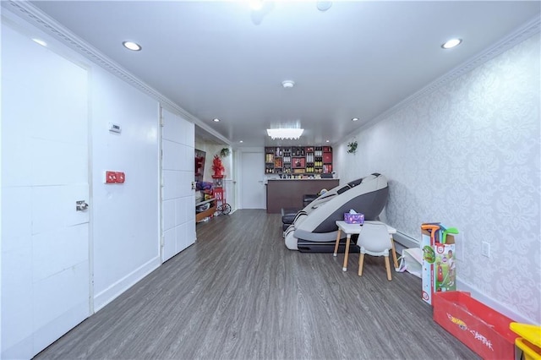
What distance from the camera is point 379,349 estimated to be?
1.47 meters

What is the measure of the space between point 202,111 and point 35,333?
10.4 feet

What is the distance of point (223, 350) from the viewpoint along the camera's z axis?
1476 millimetres

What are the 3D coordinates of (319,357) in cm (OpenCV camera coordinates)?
(33, 119, 140)

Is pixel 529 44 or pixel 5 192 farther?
pixel 529 44

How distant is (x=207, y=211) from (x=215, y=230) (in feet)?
4.27

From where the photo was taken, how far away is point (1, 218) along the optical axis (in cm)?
128

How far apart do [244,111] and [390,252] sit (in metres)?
3.43

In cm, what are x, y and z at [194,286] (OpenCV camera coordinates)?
(-85, 120, 235)

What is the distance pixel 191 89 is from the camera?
2701 millimetres

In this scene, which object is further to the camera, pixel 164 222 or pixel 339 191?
pixel 339 191

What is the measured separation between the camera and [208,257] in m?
3.24

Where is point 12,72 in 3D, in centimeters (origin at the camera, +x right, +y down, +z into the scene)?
(-167, -70, 135)

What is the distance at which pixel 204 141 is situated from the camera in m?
6.71

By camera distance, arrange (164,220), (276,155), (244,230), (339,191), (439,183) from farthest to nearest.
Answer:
(276,155) > (244,230) > (339,191) > (164,220) > (439,183)

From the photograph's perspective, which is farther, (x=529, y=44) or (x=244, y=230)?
(x=244, y=230)

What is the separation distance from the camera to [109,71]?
212 cm

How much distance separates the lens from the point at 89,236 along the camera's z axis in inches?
73.6

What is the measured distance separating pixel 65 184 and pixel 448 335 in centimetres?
321

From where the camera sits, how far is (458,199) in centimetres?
223

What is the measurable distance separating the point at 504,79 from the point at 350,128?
331cm

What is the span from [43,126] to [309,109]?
321cm

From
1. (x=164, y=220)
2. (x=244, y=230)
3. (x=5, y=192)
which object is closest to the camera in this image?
(x=5, y=192)
